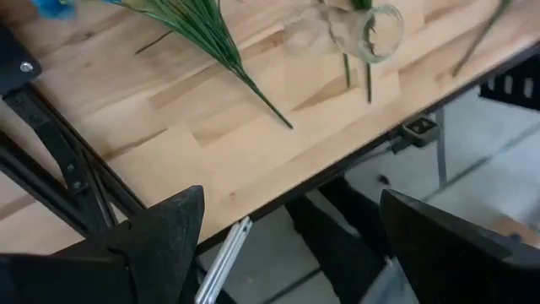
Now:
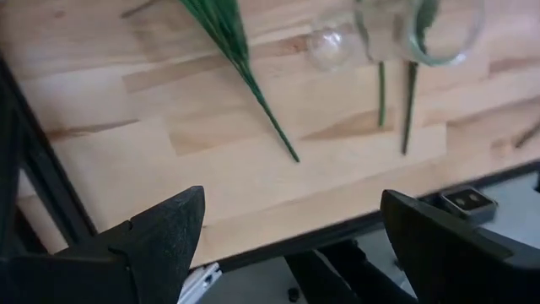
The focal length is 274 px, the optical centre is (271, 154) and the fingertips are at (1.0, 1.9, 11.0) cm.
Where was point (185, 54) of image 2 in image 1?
[191, 69]
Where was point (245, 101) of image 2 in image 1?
[244, 94]
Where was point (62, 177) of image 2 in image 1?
[122, 184]
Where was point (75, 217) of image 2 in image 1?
[138, 209]
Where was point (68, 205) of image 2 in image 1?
[132, 203]
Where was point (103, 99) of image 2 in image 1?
[137, 120]
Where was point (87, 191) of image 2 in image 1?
[141, 190]
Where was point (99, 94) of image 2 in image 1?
[133, 117]
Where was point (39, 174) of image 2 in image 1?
[105, 185]
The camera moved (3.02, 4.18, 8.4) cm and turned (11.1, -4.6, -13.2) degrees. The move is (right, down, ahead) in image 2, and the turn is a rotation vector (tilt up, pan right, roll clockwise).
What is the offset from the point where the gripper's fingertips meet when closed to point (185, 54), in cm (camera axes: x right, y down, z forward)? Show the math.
In image 1: (191, 69)
Lens distortion: small
Without the rotation = (191, 69) rotated by (-11.1, 4.6, 13.2) degrees = (231, 113)
Parallax in y = 113 - 54 = 59 px
Pixels from centre = 113 - 154 = -41 px
Depth = (focal length * move down - pixels from centre * move ahead) / parallax = (274 * 4.18 - (-41) * 8.4) / 59 = (1145.32 - (-344.4)) / 59 = 1489.72 / 59 = 25.2 cm
Right of the camera = (x - centre x) * depth / focal length = (185 - 271) * 25.2 / 274 = -7.9 cm
Down from the camera = (y - centre y) * depth / focal length = (54 - 154) * 25.2 / 274 = -9.2 cm
Offset = (right, down, depth) - fingertips = (-7.9, -9.2, 25.2) - (1.0, 1.9, 11.0) = (-8.9, -11.1, 14.2) cm
Between the fingers? no
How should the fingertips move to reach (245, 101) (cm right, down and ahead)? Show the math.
In image 1: (244, 94)
Lens distortion: small
Without the rotation = (244, 94) rotated by (-11.1, 4.6, 13.2) degrees = (274, 146)
Parallax in y = 146 - 101 = 45 px
Pixels from centre = 146 - 154 = -8 px
Depth = (focal length * move down - pixels from centre * move ahead) / parallax = (274 * 4.18 - (-8) * 8.4) / 45 = (1145.32 - (-67.2)) / 45 = 1212.52 / 45 = 26.9 cm
Right of the camera = (x - centre x) * depth / focal length = (245 - 271) * 26.9 / 274 = -2.6 cm
Down from the camera = (y - centre y) * depth / focal length = (101 - 154) * 26.9 / 274 = -5.2 cm
Offset = (right, down, depth) - fingertips = (-2.6, -5.2, 26.9) - (1.0, 1.9, 11.0) = (-3.6, -7.1, 15.9) cm
Between the fingers? no
